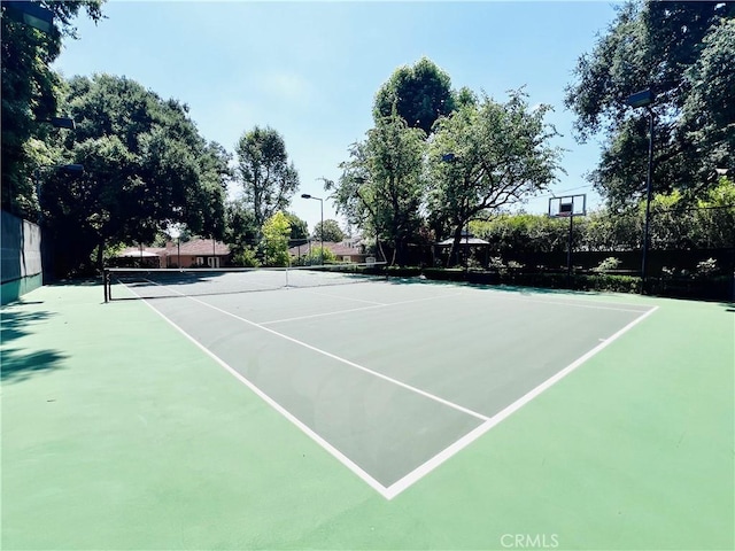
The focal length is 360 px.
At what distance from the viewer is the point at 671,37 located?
51.1 feet

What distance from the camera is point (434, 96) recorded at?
38438 mm

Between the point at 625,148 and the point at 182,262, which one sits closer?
the point at 625,148

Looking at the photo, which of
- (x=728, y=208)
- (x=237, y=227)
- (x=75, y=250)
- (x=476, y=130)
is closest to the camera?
(x=728, y=208)

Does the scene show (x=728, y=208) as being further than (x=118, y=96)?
No

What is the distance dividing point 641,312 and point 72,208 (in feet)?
106

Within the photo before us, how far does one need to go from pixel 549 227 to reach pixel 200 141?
30.4 meters

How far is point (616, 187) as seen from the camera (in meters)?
19.2

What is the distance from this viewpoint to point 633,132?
58.4 feet

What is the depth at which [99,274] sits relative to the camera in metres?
27.8

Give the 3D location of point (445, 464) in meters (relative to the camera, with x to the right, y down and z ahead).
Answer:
(0.65, 1.59, 3.00)

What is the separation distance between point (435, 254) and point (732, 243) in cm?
1791

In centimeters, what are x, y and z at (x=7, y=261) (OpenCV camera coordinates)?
(-1231, -49, 1216)

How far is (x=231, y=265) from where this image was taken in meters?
44.5

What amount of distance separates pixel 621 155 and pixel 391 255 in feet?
64.4

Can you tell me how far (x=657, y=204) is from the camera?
21000 millimetres

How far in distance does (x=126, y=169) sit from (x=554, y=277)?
27692mm

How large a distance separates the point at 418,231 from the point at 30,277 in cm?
2546

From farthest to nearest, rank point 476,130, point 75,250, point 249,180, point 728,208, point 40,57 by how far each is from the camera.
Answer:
1. point 249,180
2. point 75,250
3. point 476,130
4. point 728,208
5. point 40,57

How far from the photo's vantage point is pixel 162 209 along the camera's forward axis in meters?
26.5

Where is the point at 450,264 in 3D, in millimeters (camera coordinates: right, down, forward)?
(6269, -821, 26766)

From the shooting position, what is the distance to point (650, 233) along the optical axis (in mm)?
19391

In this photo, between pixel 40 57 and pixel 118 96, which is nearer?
pixel 40 57
